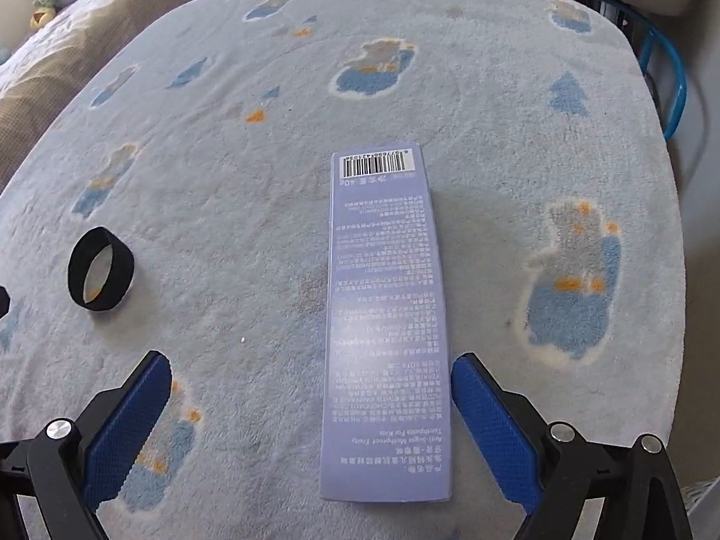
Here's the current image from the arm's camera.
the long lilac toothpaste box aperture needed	4cm
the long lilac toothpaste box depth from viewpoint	12cm
